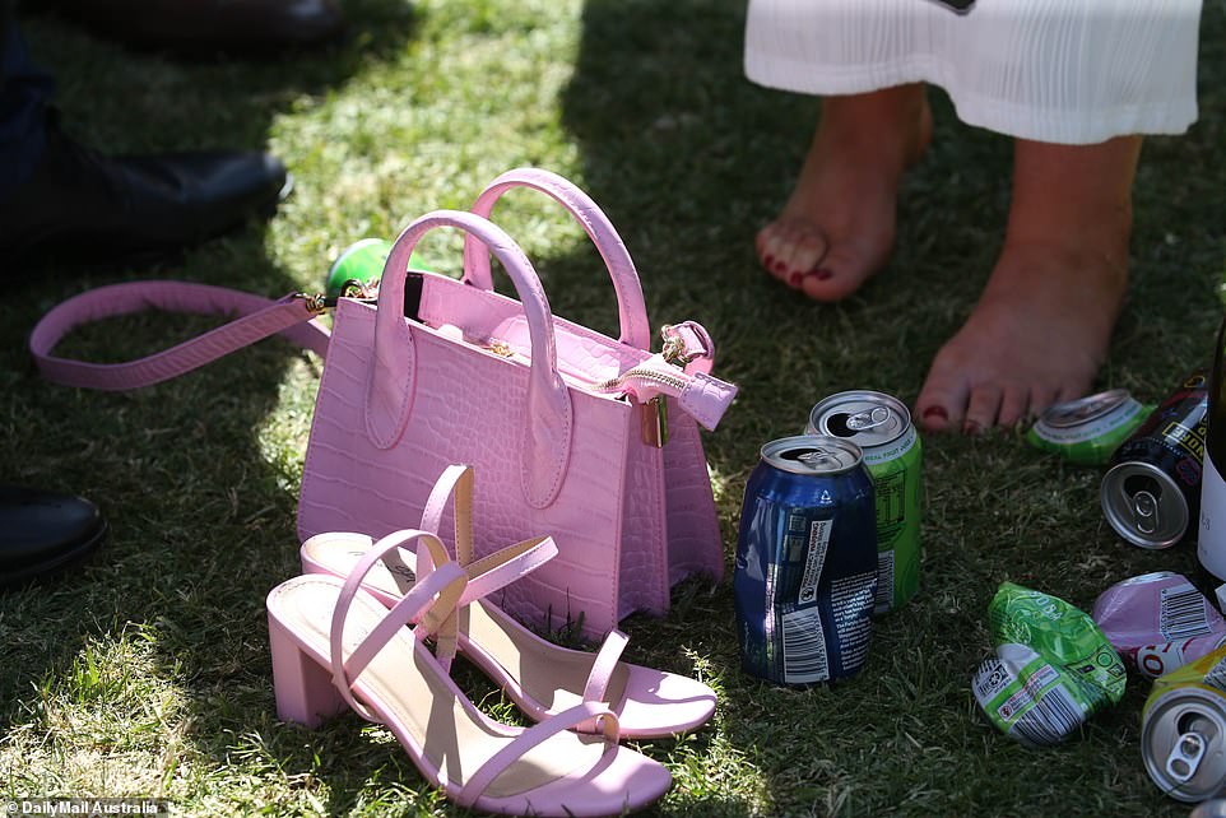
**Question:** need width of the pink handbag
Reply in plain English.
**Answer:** Best guess: 18 cm.

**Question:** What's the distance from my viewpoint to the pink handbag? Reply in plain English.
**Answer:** It's roughly 96 cm from the lens.

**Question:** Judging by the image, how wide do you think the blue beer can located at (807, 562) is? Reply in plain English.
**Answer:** Somewhere near 6 cm.

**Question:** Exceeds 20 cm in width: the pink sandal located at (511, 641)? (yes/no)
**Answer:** no

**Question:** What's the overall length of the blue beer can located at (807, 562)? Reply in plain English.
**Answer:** Best guess, 12 cm.

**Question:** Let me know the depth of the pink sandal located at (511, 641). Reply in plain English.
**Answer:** Roughly 94 cm from the viewpoint.

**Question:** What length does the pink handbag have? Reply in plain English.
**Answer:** About 33 cm.

